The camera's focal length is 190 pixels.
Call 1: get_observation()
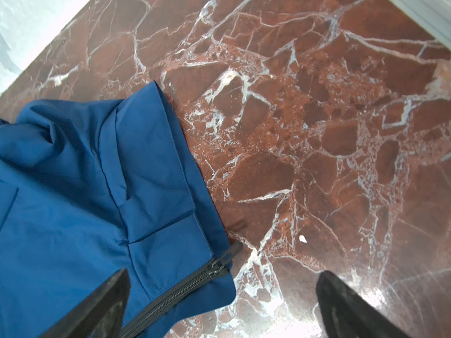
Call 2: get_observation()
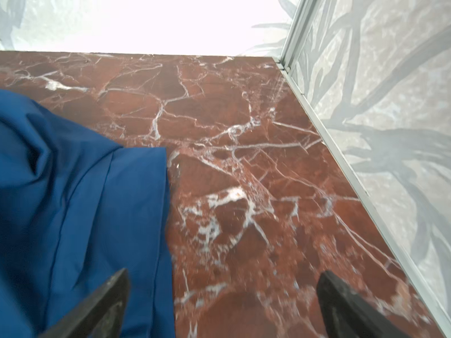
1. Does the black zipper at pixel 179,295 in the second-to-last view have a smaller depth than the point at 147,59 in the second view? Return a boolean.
True
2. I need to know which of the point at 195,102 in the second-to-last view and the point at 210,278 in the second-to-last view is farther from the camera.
point at 195,102 in the second-to-last view
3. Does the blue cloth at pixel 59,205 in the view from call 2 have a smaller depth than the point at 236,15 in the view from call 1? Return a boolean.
True
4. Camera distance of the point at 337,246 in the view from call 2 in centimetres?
23.1
